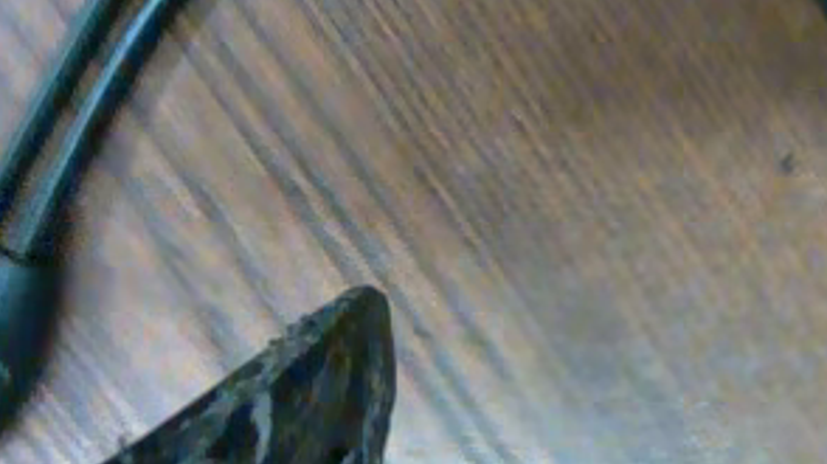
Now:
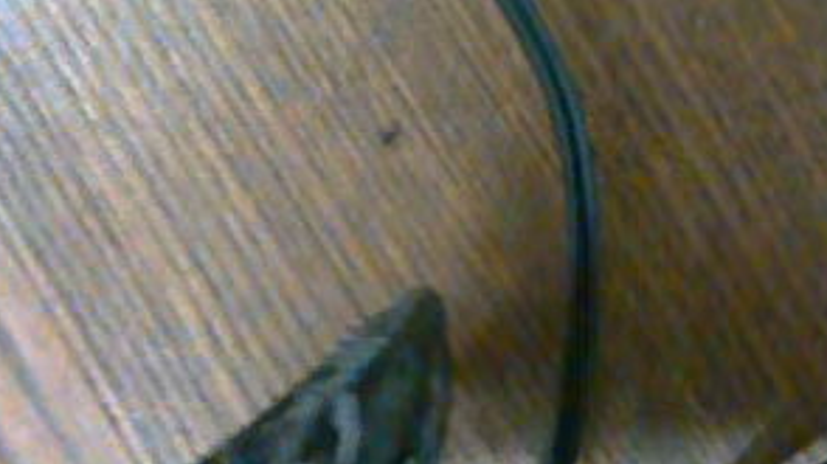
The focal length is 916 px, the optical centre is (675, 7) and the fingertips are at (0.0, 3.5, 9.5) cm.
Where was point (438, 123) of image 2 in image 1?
[826, 154]
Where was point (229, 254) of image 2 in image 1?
[662, 264]
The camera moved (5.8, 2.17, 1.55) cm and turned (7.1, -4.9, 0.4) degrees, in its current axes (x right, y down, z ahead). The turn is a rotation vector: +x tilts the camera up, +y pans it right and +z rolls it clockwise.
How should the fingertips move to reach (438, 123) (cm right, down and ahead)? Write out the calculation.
In image 1: (826, 154)
Lens distortion: small
With the camera's turn undone = (826, 154) rotated by (-7.1, 4.9, -0.4) degrees = (915, 276)
Disparity in x = 915 - 438 = 477 px
Pixels from centre = 915 - 675 = 240 px
Depth = (focal length * move right - pixels from centre * move ahead) / disparity = (916 * 5.8 - 240 * 1.55) / 477 = (5312.8 - 372) / 477 = 4940.8 / 477 = 10.4 cm
Right of the camera = (x - centre x) * depth / focal length = (438 - 675) * 10.4 / 916 = -2.7 cm
Down from the camera = (y - centre y) * depth / focal length = (123 - 7) * 10.4 / 916 = 1.3 cm
From the fingertips = (right, down, depth) - fingertips = (-2.7, 1.3, 10.4) - (0.0, 3.5, 9.5) = (-2.7, -2.2, 0.9) cm
Between the fingers? no
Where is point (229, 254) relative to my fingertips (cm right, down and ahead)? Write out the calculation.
In image 1: (662, 264)
Lens distortion: small
With the camera's turn undone = (662, 264) rotated by (-7.1, 4.9, -0.4) degrees = (744, 392)
Disparity in x = 744 - 229 = 515 px
Pixels from centre = 744 - 675 = 69 px
Depth = (focal length * move right - pixels from centre * move ahead) / disparity = (916 * 5.8 - 69 * 1.55) / 515 = (5312.8 - 106.95) / 515 = 5205.85 / 515 = 10.1 cm
Right of the camera = (x - centre x) * depth / focal length = (229 - 675) * 10.1 / 916 = -4.9 cm
Down from the camera = (y - centre y) * depth / focal length = (254 - 7) * 10.1 / 916 = 2.7 cm
From the fingertips = (right, down, depth) - fingertips = (-4.9, 2.7, 10.1) - (0.0, 3.5, 9.5) = (-4.9, -0.8, 0.6) cm
Between the fingers? maybe
